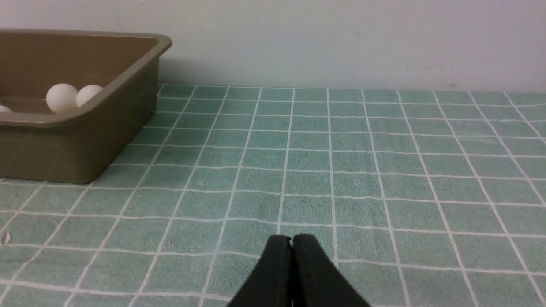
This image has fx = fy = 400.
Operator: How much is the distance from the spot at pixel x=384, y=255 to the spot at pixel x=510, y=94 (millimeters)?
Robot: 358 millimeters
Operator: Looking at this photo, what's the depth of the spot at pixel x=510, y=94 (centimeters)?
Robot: 53.7 centimeters
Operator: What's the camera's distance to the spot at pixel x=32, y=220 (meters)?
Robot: 0.359 meters
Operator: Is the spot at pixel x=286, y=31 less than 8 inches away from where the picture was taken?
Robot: no
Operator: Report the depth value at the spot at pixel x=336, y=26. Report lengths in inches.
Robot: 20.7 inches
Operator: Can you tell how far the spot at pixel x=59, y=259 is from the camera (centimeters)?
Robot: 32.0 centimeters
